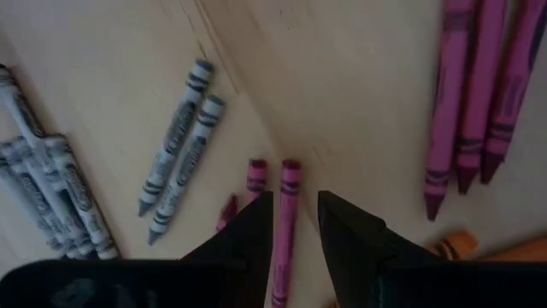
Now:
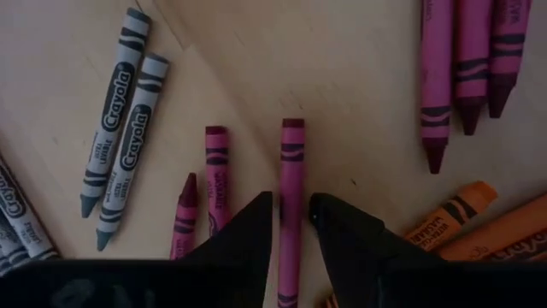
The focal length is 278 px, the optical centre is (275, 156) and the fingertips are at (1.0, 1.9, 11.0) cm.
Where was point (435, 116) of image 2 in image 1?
[436, 178]
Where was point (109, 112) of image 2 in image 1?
[172, 138]
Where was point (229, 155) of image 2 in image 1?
[267, 185]
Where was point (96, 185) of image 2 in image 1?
[153, 194]
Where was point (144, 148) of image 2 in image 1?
[195, 170]
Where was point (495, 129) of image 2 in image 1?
[484, 193]
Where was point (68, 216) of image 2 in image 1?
[126, 215]
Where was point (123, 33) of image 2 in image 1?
[190, 78]
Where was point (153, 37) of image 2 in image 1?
[213, 81]
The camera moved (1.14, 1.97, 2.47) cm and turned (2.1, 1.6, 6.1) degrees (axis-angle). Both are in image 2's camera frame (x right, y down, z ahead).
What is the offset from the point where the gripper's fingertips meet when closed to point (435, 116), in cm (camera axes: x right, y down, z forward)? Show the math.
Same point in image 1: (436, 178)
Lens distortion: small
Corrected for the turn = (436, 178) rotated by (-2.1, -1.6, -6.1) degrees = (428, 171)
Shift in y = 171 - 116 = 55 px
Pixels from centre = 171 - 156 = 15 px
Depth = (focal length × move down - pixels from centre × move ahead) / shift = (278 × 1.97 - 15 × 2.47) / 55 = (547.66 - 37.05) / 55 = 510.61 / 55 = 9.3 cm
Right of the camera = (x - centre x) × depth / focal length = (435 - 275) × 9.3 / 278 = 5.4 cm
Down from the camera = (y - centre y) × depth / focal length = (116 - 156) × 9.3 / 278 = -1.3 cm
From the fingertips = (right, down, depth) - fingertips = (5.4, -1.3, 9.3) - (1.0, 1.9, 11.0) = (4.4, -3.2, -1.7) cm
Between the fingers? no
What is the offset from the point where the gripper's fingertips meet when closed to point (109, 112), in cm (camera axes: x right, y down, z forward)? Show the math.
Same point in image 1: (172, 138)
Lens distortion: small
Corrected for the turn = (172, 138) rotated by (-2.1, -1.6, -6.1) degrees = (162, 160)
Shift in x = 162 - 109 = 53 px
Pixels from centre = 162 - 275 = -113 px
Depth = (focal length × move right - pixels from centre × move ahead) / shift = (278 × 1.14 - (-113) × 2.47) / 53 = (316.92 - (-279.11)) / 53 = 596.03 / 53 = 11.2 cm
Right of the camera = (x - centre x) × depth / focal length = (109 - 275) × 11.2 / 278 = -6.7 cm
Down from the camera = (y - centre y) × depth / focal length = (112 - 156) × 11.2 / 278 = -1.8 cm
From the fingertips = (right, down, depth) - fingertips = (-6.7, -1.8, 11.2) - (1.0, 1.9, 11.0) = (-7.7, -3.7, 0.2) cm
Between the fingers? no
